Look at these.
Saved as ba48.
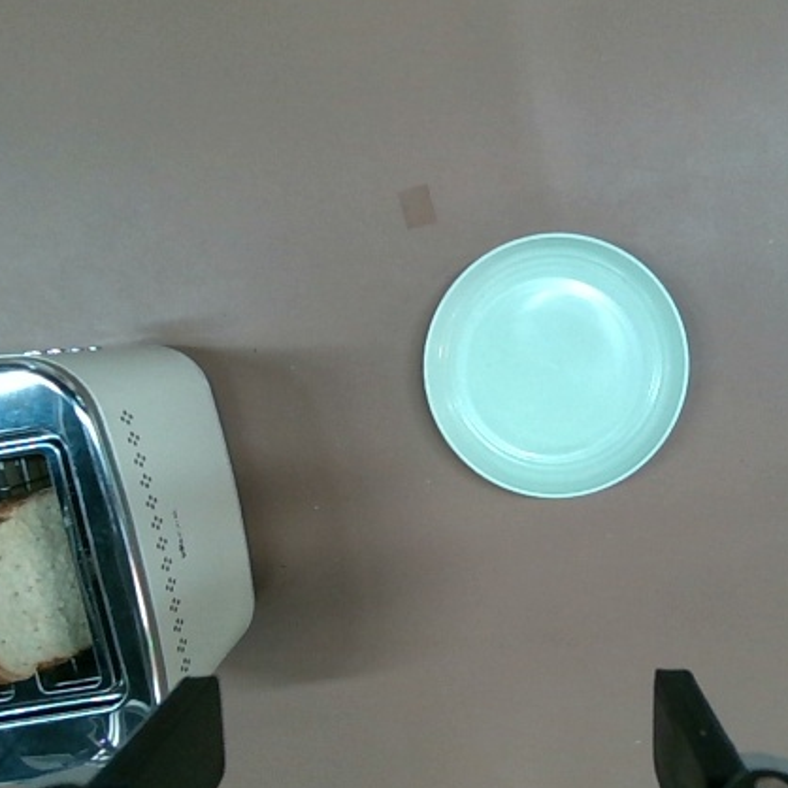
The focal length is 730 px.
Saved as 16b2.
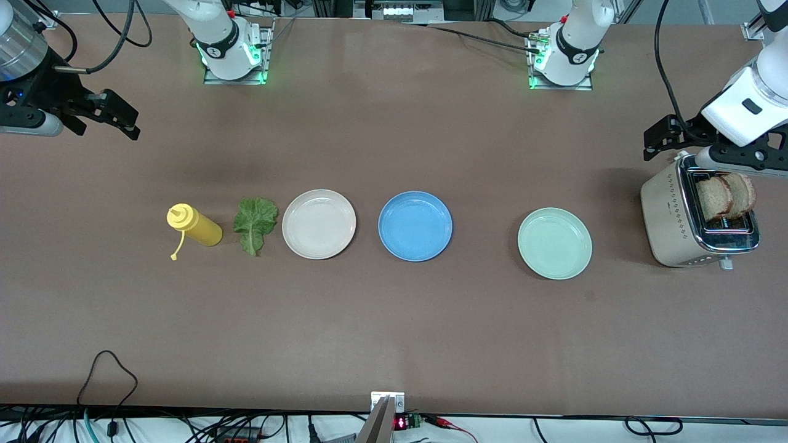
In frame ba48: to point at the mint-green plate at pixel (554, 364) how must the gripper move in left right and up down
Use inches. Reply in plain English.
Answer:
Correction is 2.4 inches right and 2.5 inches up.
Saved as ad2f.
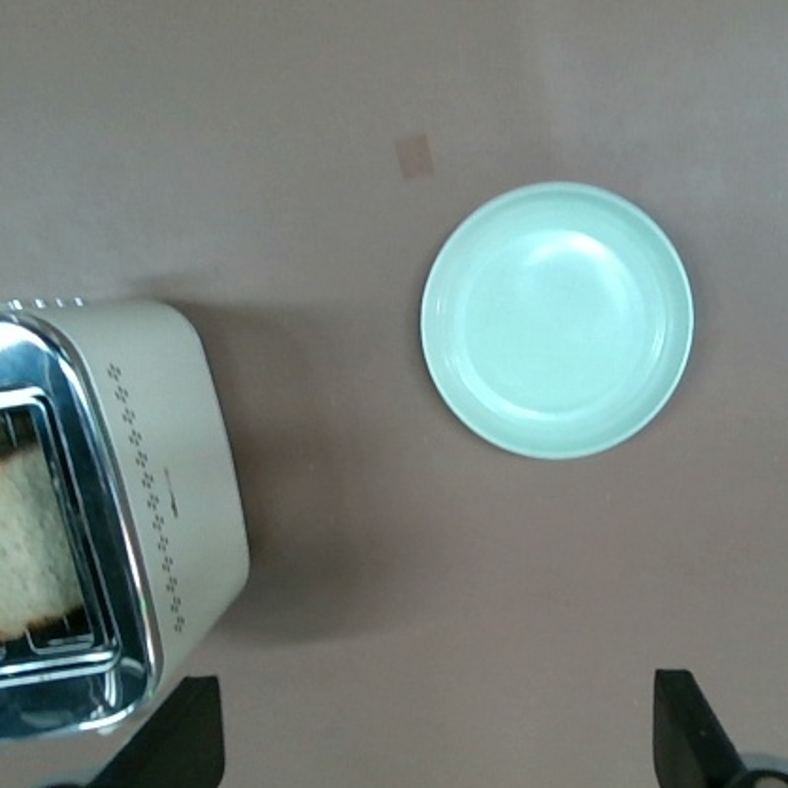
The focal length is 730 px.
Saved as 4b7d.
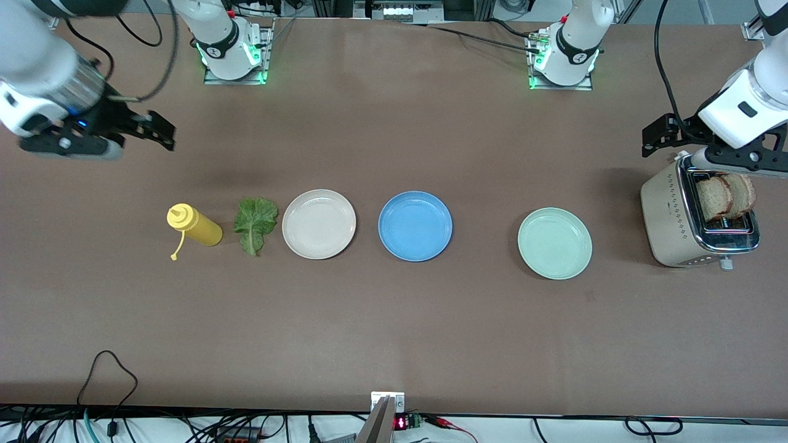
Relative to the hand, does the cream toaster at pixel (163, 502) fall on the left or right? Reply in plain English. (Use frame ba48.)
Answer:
I'd say left.
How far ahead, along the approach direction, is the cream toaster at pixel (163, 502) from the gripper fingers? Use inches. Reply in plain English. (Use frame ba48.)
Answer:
Roughly 11.3 inches ahead of the tips.
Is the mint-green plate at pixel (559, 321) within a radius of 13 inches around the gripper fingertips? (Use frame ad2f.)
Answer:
no
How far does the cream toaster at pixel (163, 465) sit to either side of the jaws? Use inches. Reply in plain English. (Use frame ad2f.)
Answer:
7.6 inches left, more or less.
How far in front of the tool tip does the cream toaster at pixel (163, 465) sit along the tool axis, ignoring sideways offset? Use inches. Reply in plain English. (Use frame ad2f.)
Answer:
11.4 inches ahead.
